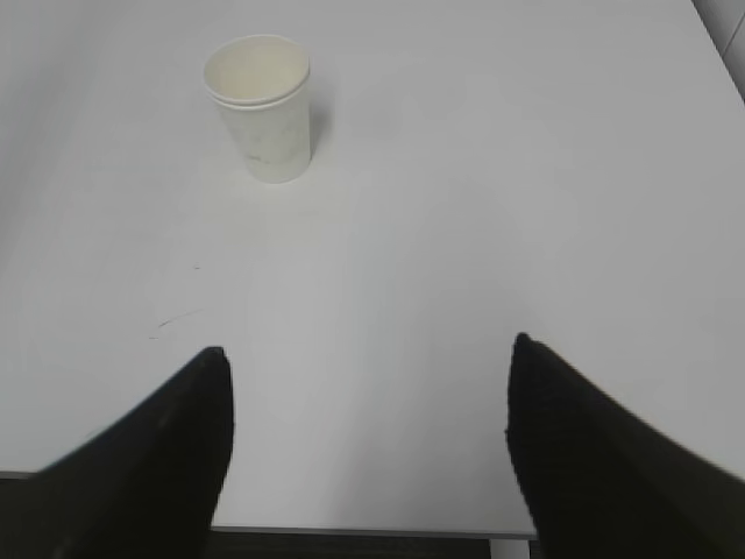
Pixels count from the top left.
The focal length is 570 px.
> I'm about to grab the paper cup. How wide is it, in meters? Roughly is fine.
Something like 0.06 meters.
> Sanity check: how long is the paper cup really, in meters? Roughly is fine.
close to 0.10 meters
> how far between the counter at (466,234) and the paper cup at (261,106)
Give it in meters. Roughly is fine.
About 0.16 meters, straight-line.
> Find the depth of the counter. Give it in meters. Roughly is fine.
I'd estimate 0.40 meters.
